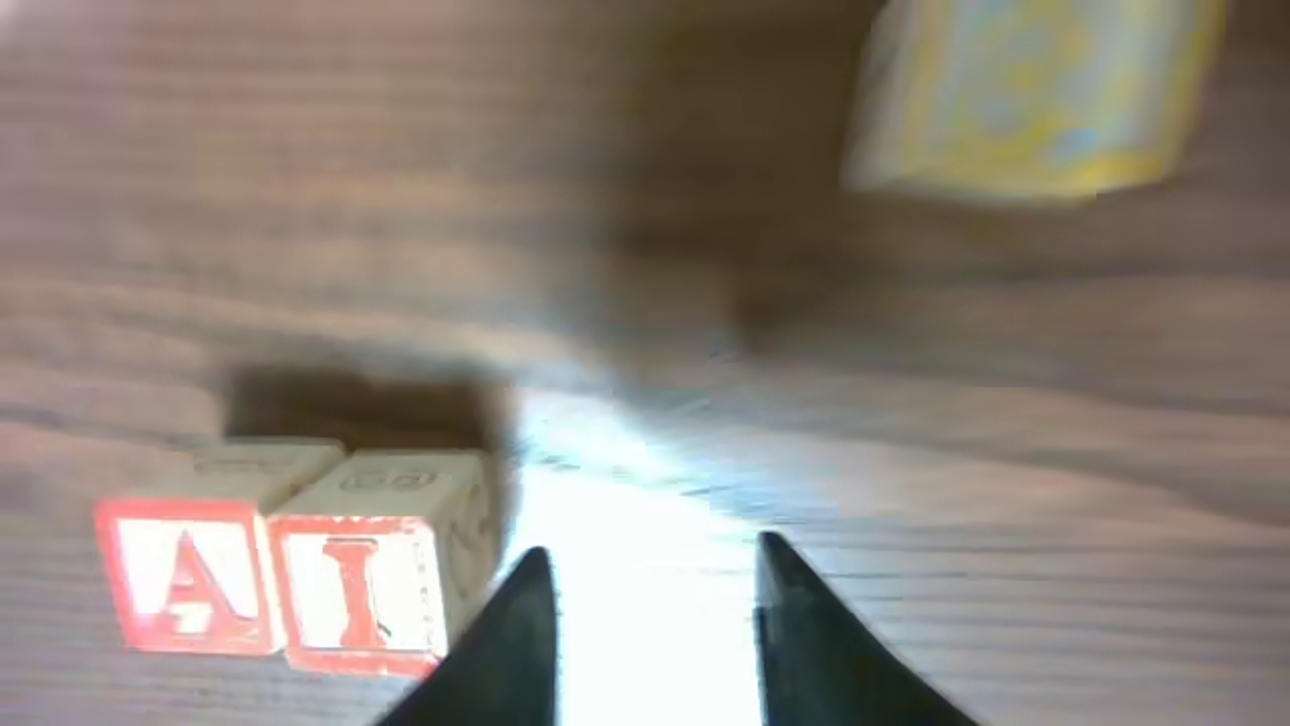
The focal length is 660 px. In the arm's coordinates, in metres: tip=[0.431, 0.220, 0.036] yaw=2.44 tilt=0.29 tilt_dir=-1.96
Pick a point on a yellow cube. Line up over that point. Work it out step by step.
Yellow cube: at (1028, 91)
Going straight down, the gripper lands at: (657, 497)
Error right in the image ≈ 0.051 m
Error up in the image ≈ 0.071 m
Image right, in the arm's axes = (cos(yaw), sin(yaw)) = (cos(2.44), sin(2.44)) = (-0.764, 0.645)
Image up, in the arm's axes = (-sin(yaw), cos(yaw)) = (-0.645, -0.764)
Move = error right × image right + error up × image up = 0.051 × (-0.764, 0.645) + 0.071 × (-0.645, -0.764) = (-0.085, -0.021) m
Goal = tip + move = (0.431, 0.220) + (-0.085, -0.021) = (0.346, 0.199) m
Distance to move = √((-0.085)² + (-0.021)²) = 0.088 m
Already lined up (within 0.02 m)? 0.088 ≥ 0.02, so no
